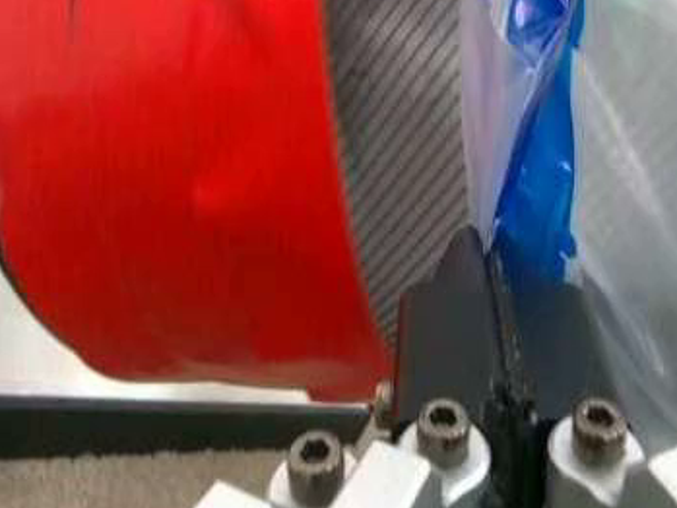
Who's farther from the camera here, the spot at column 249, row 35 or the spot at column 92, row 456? The spot at column 92, row 456
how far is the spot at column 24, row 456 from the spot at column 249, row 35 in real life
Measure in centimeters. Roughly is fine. 48 cm
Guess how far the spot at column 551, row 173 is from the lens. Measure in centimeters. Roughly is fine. 12 cm
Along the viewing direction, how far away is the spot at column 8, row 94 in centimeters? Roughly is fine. 22 cm
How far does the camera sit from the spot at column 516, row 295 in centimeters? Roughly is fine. 12 cm
